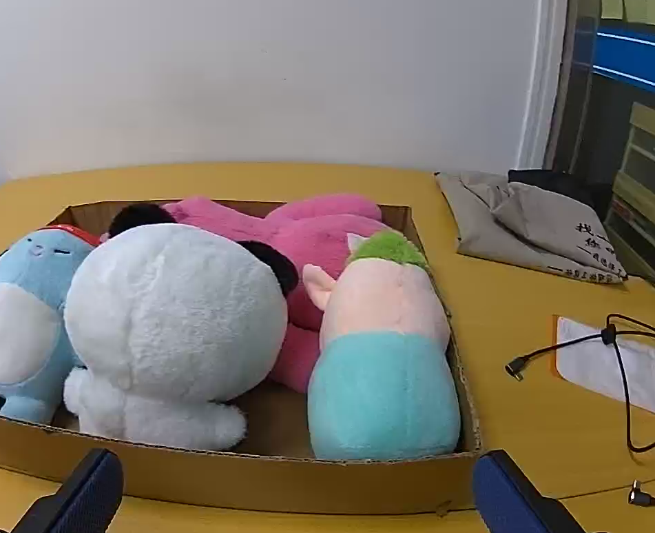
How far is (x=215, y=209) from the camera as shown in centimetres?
41.6

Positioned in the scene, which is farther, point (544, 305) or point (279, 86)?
point (279, 86)

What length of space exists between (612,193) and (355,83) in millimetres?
593

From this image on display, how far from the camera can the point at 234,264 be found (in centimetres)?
27.1

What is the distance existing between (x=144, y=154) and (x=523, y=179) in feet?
2.716

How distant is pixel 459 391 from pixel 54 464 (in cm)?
29.5

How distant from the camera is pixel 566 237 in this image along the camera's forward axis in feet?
2.015

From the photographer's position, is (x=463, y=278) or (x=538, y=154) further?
(x=538, y=154)

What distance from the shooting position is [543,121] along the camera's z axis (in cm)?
86.4

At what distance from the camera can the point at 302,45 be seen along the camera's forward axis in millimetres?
796

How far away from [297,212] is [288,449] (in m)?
0.226

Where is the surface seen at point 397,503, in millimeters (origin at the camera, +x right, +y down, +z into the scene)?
(50, 157, 250)

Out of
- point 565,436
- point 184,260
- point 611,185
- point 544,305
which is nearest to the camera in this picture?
point 184,260

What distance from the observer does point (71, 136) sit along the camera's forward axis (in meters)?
0.854

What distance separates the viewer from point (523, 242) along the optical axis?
1.990 feet

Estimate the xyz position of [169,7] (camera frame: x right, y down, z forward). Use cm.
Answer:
(-31.3, -56.1, 72.7)

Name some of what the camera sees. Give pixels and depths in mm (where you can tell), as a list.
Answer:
- grey cloth bag (532,225): 620 mm
- shallow brown cardboard box (235,482): 231 mm
- green tuft (391,249): 312 mm
- pink plush animal (275,227): 392 mm
- white belly (18,329): 275 mm
- black cable (642,378)

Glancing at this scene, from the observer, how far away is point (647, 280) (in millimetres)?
611
